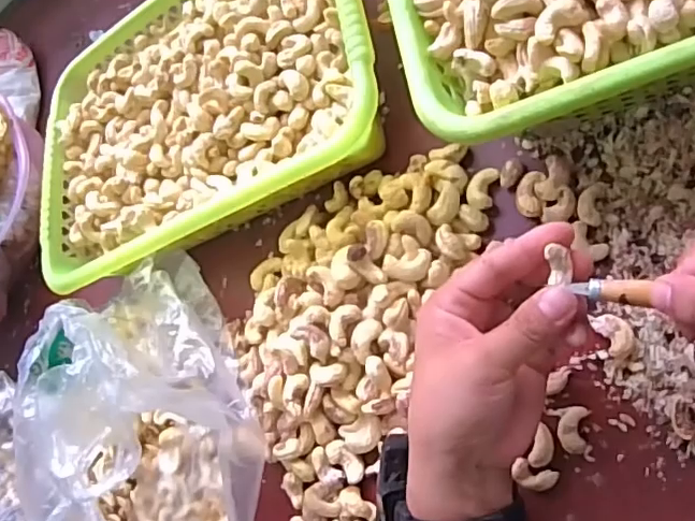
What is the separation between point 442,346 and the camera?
29.3 cm

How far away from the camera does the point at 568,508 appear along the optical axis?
1.114 feet

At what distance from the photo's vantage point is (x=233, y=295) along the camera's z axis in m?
0.506

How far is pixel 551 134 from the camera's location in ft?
1.267

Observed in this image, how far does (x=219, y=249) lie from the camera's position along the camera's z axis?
1.722 feet

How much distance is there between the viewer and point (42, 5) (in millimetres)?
851
